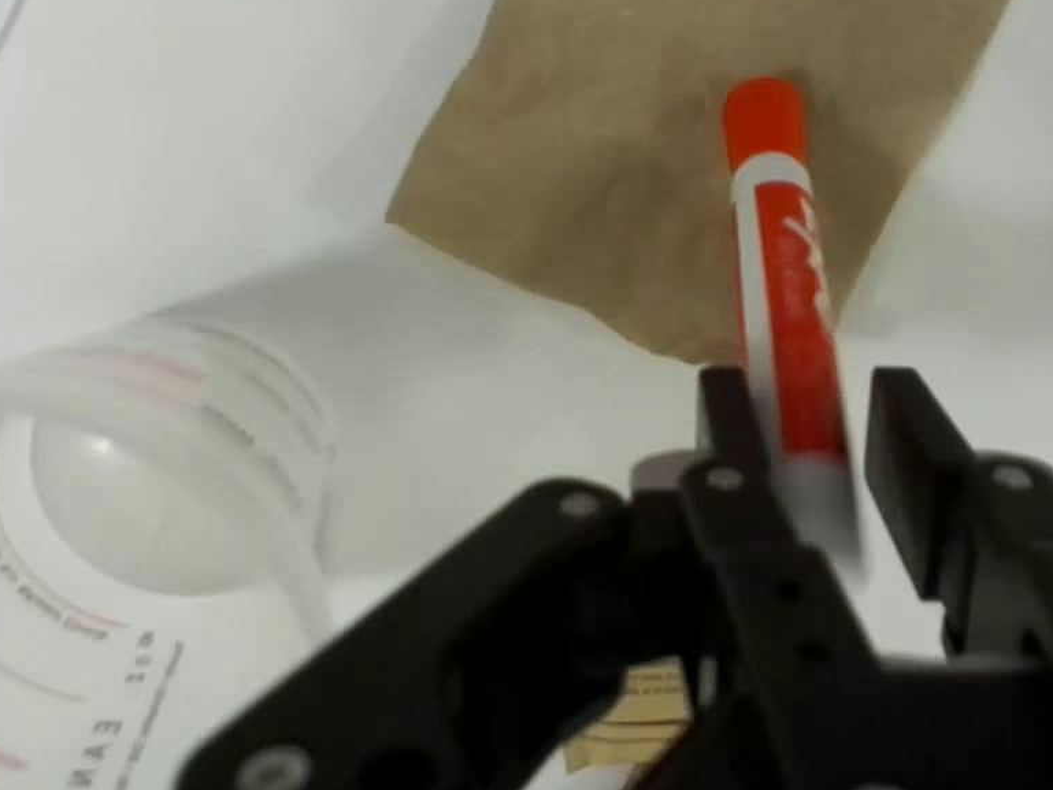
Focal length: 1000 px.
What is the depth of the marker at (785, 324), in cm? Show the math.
Actual size ≈ 1.5 cm
Endpoints: (741, 330), (826, 319)
Apparent size = √((826 - 741)² + (330 - 319)²) = 86 px
Distance from the camera = focal length · actual size / apparent size = 1000 · 1.5 / 86 = 17.4 cm
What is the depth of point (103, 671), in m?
0.20
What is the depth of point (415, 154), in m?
0.21
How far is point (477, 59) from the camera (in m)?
0.21
